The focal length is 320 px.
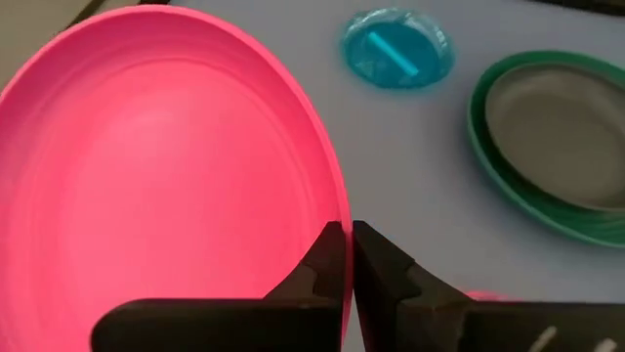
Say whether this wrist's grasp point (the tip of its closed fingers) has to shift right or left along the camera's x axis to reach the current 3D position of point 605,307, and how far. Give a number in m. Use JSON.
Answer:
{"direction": "right", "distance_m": 0.022}

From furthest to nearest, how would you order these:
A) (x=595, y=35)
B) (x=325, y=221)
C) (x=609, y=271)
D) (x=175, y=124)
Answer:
(x=595, y=35) > (x=609, y=271) > (x=175, y=124) > (x=325, y=221)

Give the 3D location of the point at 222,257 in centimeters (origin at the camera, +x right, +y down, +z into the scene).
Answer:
(-3.8, 3.2, 12.8)

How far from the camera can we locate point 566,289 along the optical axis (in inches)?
11.50

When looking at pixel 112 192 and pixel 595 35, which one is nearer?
pixel 112 192

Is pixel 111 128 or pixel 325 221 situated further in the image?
pixel 111 128

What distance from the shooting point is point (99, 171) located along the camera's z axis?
5.73 inches

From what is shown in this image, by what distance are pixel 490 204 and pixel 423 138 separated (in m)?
0.10

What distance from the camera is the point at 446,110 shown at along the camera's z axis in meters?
0.38

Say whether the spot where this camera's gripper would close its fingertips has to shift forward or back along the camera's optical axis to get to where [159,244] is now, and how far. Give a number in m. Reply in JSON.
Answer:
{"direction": "forward", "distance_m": 0.027}

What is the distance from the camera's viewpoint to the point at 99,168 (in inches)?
5.73

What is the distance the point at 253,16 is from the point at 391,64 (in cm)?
20.7

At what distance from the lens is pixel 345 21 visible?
0.45m

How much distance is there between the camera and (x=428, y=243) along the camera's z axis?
0.31m

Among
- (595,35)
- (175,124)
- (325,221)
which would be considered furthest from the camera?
(595,35)

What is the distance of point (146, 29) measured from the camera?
0.401 ft

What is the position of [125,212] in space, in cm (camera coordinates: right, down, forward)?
(-8.6, 1.5, 14.2)

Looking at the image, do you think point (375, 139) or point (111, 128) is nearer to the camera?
point (111, 128)

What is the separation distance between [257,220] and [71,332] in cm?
9.9

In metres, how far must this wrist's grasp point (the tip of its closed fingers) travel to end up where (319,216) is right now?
0.01

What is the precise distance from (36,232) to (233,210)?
100 millimetres

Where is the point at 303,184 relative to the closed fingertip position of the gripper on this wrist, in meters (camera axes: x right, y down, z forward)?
(-0.015, -0.017, 0.008)

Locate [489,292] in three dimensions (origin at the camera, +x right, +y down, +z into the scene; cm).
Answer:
(16.1, 10.4, 29.0)

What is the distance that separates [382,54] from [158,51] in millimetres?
347

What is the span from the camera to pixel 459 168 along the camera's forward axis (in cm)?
34.6

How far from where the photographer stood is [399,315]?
0.190ft
